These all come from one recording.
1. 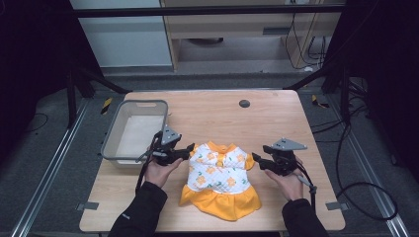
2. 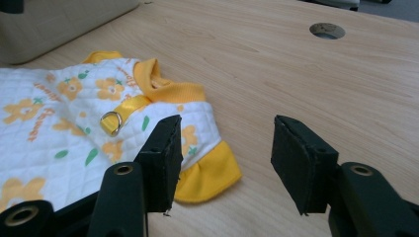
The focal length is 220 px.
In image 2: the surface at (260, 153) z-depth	191 mm
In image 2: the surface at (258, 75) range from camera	260 mm
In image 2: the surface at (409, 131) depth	197 mm
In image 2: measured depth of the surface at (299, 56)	282 mm
